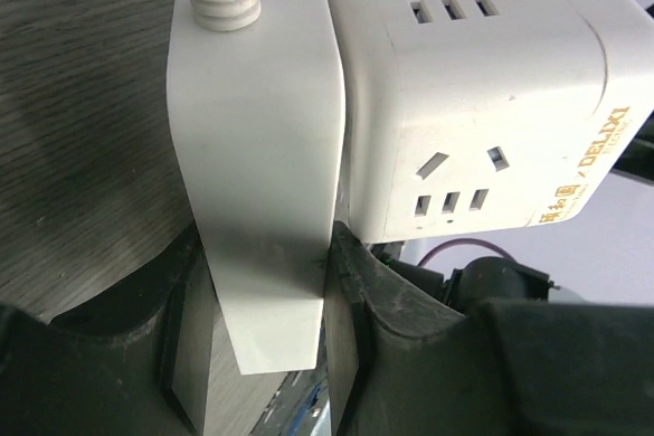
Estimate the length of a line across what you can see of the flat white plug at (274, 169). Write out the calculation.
Actual size ≈ 3.1 cm
Edge pixels: (183, 174), (339, 166)
Apparent size = √((339 - 183)² + (174 - 166)²) = 156 px
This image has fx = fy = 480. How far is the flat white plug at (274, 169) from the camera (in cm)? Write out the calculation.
Distance = focal length · actual size / apparent size = 480 · 3.1 / 156 = 9.5 cm
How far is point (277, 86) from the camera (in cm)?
8.3
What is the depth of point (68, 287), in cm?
13.5
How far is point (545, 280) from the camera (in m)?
0.407
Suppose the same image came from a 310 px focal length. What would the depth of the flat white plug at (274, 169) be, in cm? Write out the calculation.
Distance = focal length · actual size / apparent size = 310 · 3.1 / 156 = 6.2 cm
